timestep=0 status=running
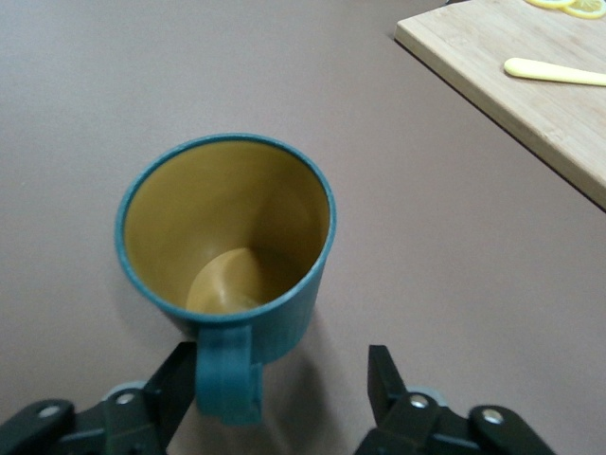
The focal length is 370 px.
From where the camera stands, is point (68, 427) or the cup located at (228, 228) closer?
point (68, 427)
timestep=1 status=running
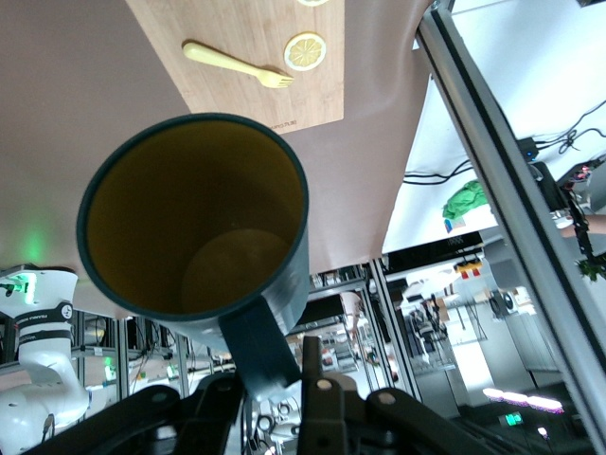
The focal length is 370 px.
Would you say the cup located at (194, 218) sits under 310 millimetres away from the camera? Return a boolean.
true
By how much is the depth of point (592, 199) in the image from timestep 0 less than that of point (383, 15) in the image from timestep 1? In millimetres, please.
203 millimetres
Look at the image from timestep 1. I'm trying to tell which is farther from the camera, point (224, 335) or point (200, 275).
point (200, 275)
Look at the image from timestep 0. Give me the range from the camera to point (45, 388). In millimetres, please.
about 189 millimetres
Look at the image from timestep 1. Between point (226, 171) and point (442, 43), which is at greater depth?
point (442, 43)
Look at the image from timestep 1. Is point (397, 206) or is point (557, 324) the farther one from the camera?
point (397, 206)
